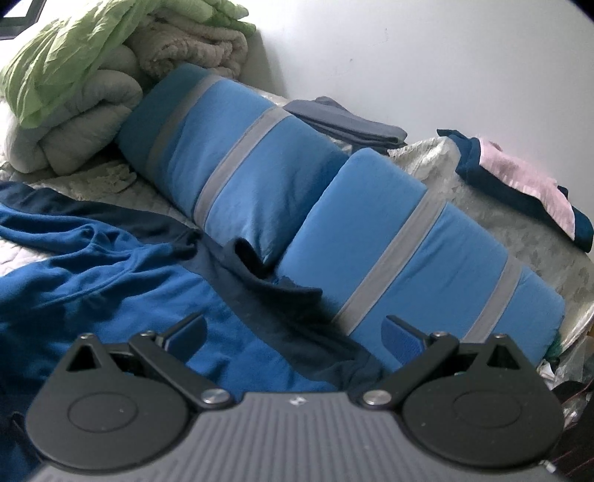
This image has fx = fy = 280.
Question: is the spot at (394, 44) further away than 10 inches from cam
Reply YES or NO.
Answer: YES.

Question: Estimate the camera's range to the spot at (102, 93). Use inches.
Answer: 18.7 inches.

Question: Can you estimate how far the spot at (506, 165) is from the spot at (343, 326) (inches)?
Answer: 18.4 inches.

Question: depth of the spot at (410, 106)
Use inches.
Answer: 26.2 inches.

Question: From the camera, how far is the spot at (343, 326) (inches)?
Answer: 19.4 inches.

